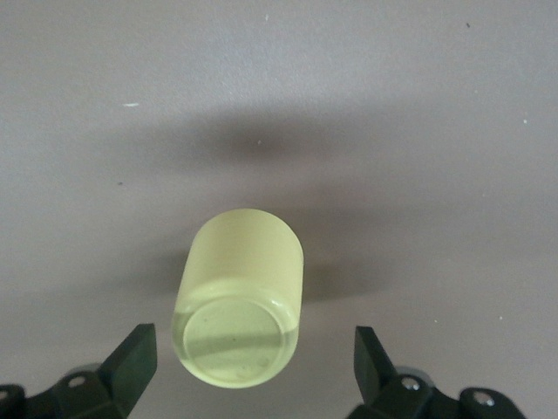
How much is the distance from the yellow cup at x=241, y=297 to pixel x=372, y=231?
0.115 m
For this image, determine the depth of the yellow cup at x=241, y=297.
0.137 m
Is pixel x=146, y=42 less than 0.4 m from the camera?
yes
